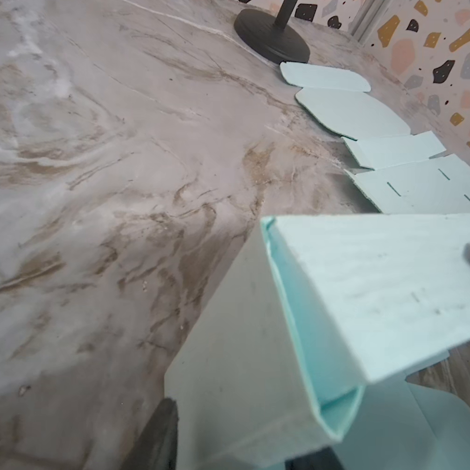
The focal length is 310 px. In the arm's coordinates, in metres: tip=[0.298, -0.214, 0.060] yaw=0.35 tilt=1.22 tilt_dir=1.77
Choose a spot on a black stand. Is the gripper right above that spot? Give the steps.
Black stand: at (268, 34)
Where the gripper would land: (227, 420)
Error right in the image ≈ 0.068 m
Error up in the image ≈ 0.443 m
Image right, in the arm's axes = (cos(yaw), sin(yaw)) = (cos(0.35), sin(0.35)) = (0.939, 0.343)
Image up, in the arm's axes = (-sin(yaw), cos(yaw)) = (-0.343, 0.939)
Move = error right × image right + error up × image up = 0.068 × (0.939, 0.343) + 0.443 × (-0.343, 0.939) = (-0.088, 0.439) m
Target = tip + move = (0.298, -0.214) + (-0.088, 0.439) = (0.210, 0.225) m
Length of the move = √((-0.088)² + 0.439²) = 0.448 m
Lined up (within 0.02 m)? 0.448 ≥ 0.02, so no
